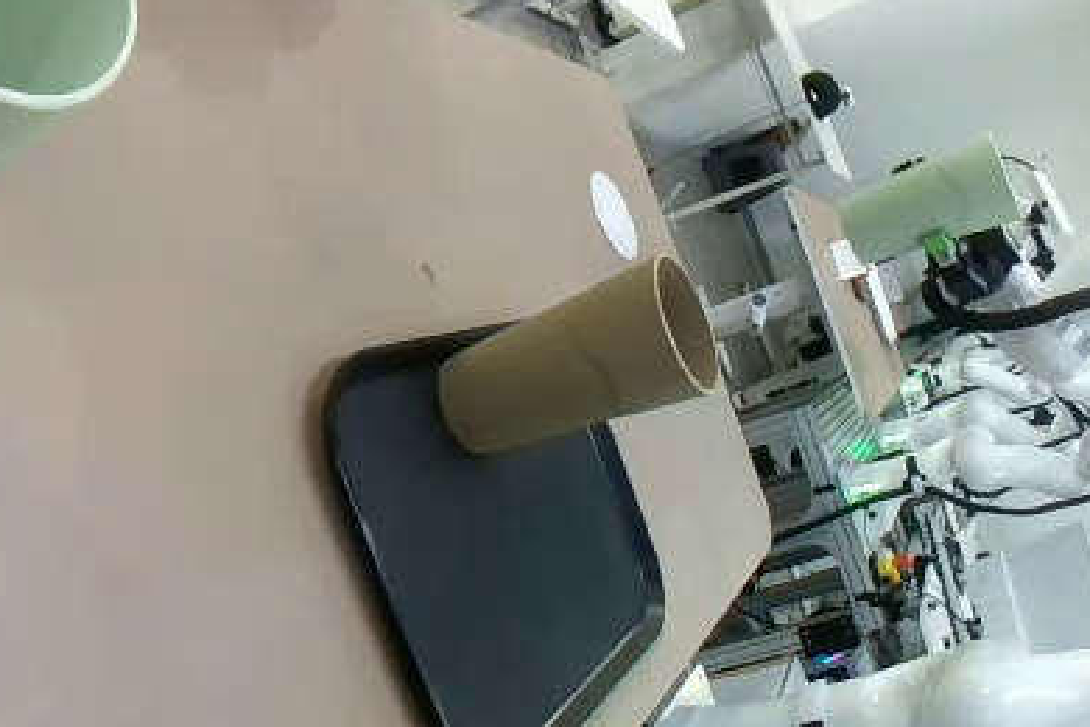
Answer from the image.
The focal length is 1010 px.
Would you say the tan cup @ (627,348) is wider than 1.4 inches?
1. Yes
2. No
1. Yes
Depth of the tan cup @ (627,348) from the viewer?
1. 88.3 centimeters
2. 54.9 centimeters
2. 54.9 centimeters
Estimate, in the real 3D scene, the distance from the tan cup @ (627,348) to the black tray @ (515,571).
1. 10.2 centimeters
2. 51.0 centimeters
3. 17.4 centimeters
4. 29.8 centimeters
3. 17.4 centimeters
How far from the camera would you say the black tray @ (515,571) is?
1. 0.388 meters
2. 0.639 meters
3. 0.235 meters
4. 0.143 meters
2. 0.639 meters
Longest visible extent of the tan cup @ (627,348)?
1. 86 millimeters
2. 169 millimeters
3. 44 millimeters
2. 169 millimeters
